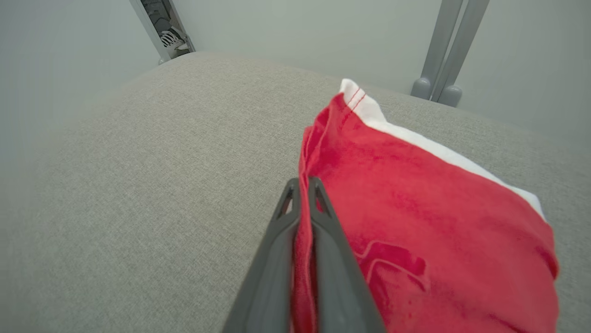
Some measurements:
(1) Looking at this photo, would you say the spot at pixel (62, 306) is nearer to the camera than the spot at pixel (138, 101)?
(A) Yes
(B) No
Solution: A
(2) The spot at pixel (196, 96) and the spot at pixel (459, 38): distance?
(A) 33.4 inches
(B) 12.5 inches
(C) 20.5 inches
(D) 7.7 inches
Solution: C
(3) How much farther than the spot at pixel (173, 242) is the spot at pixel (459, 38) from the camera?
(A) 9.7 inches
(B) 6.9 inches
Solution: A
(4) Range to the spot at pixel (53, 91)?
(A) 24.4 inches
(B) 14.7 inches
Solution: A
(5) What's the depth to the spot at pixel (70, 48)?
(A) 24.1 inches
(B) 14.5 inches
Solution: A
